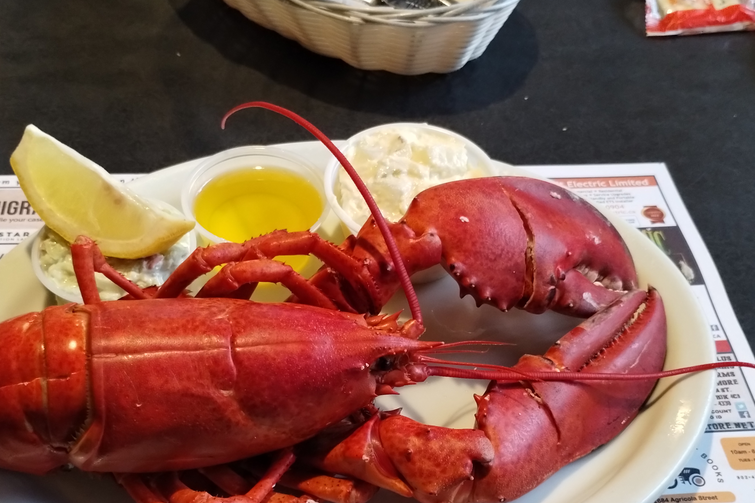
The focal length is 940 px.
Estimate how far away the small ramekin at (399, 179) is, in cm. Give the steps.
Edge pixels: (337, 213), (477, 146)
Physical size ~ 6.7 cm
Size in the image = sqrt((477 - 337)**2 + (213 - 146)**2) = 155 px
Distance from the camera = focal length * physical size / size in the image = 940 * 6.7 / 155 = 40.6 cm
